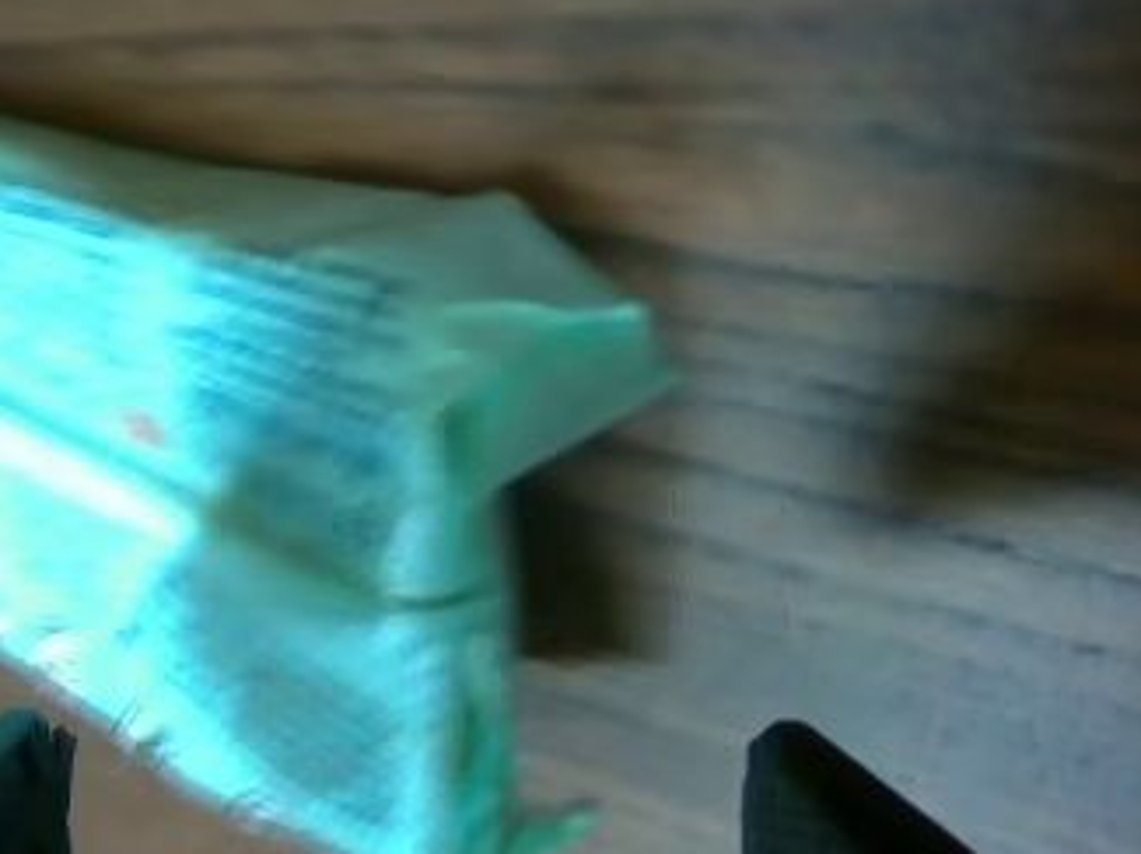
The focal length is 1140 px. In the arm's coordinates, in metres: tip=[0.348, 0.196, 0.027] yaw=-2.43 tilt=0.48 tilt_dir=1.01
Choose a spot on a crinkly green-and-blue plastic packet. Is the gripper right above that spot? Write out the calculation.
Crinkly green-and-blue plastic packet: pixel (183, 383)
Going straight down, the gripper lands at: (464, 724)
Offset right in the picture ≈ -0.030 m
Offset up in the picture ≈ 0.025 m
Picture right, in the arm's axes = (cos(yaw), sin(yaw)) = (cos(-2.43), sin(-2.43)) = (-0.757, -0.653)
Picture up, in the arm's axes = (-sin(yaw), cos(yaw)) = (0.653, -0.757)
Move = offset right × picture right + offset up × picture up = -0.030 × (-0.757, -0.653) + 0.025 × (0.653, -0.757) = (0.039, 0.001) m
Target = tip + move = (0.348, 0.196) + (0.039, 0.001) = (0.387, 0.197) m
Distance to move = √(0.039² + 0.001²) = 0.039 m
Lined up (within 0.02 m)? 0.039 ≥ 0.02, so no
